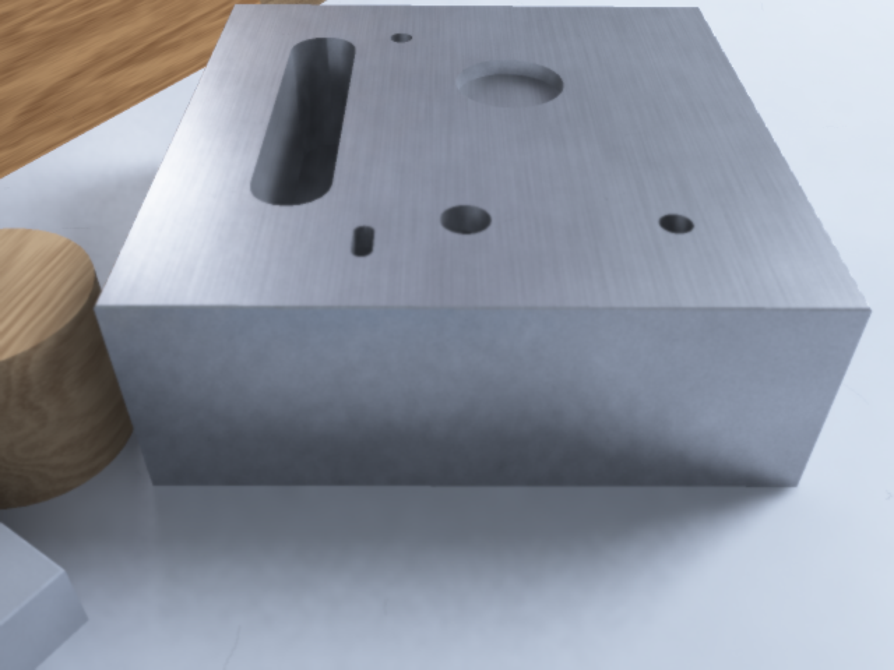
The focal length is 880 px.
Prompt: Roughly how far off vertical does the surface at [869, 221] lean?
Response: ~90 deg

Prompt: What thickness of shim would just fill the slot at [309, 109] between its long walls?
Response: ~2.1cm

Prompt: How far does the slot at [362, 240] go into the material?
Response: ~0.6cm

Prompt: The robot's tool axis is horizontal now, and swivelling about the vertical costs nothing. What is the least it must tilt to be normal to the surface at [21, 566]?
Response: ~90 deg

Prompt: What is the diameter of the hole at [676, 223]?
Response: ~0.8cm

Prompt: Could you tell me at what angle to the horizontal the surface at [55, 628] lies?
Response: ~90 deg

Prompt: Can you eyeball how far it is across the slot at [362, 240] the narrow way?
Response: ~0.5cm

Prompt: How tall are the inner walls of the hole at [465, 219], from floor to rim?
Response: ~0.8cm

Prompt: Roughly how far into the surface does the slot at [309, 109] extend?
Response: ~4.0cm

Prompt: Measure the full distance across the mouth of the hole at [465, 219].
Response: ~1.2cm

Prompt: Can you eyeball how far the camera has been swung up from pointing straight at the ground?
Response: ~49 deg

